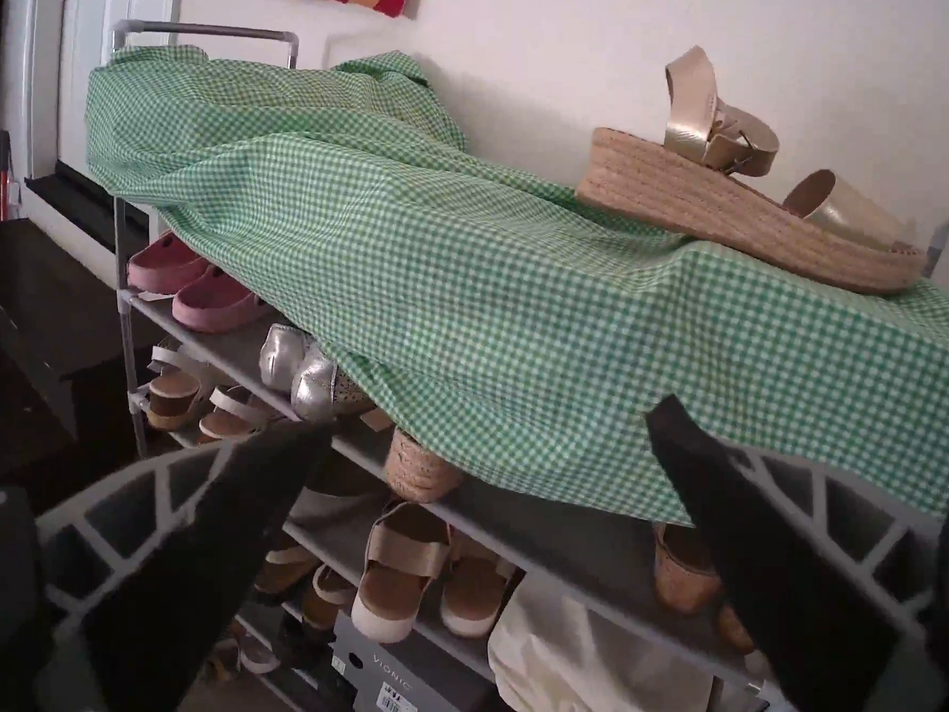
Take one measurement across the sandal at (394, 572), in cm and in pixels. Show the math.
Actual span ~ 7.0 cm
Edges: (366, 561), (428, 585)
Span in pixels = sqrt((428 - 366)**2 + (585 - 561)**2) = 66 px
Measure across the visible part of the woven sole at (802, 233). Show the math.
Actual span ~ 24.6 cm
Edges: (589, 163), (922, 273)
Span in pixels = sqrt((922 - 589)**2 + (273 - 163)**2) = 351 px
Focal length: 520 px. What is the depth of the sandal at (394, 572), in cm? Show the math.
Distance from the camera = focal length * actual span / span in pixels = 520 * 7.0 / 66 = 55.2 cm
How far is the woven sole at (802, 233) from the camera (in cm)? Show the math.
Distance from the camera = focal length * actual span / span in pixels = 520 * 24.6 / 351 = 36.4 cm
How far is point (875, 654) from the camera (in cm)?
5.5
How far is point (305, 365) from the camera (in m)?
0.50
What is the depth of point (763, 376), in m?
0.27
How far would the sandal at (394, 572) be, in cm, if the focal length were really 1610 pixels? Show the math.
Distance from the camera = focal length * actual span / span in pixels = 1610 * 7.0 / 66 = 170.8 cm
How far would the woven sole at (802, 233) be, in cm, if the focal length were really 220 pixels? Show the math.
Distance from the camera = focal length * actual span / span in pixels = 220 * 24.6 / 351 = 15.4 cm
